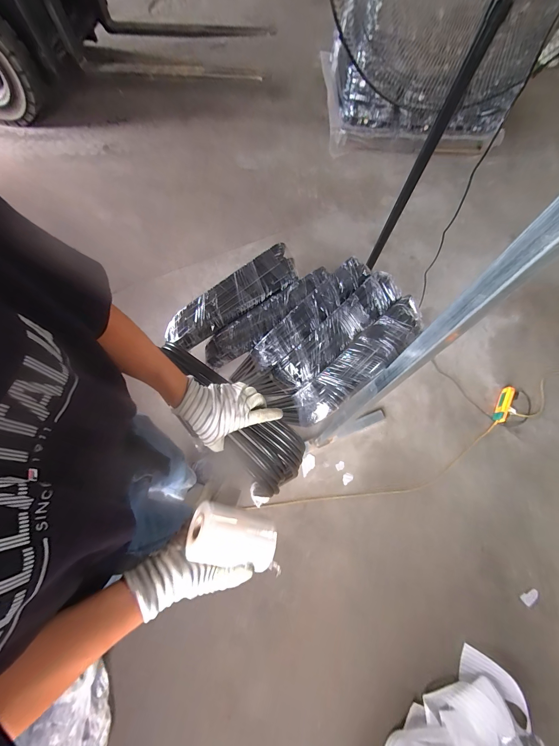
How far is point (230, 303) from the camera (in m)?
0.601
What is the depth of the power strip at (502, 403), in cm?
141.1
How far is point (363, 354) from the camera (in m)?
0.545
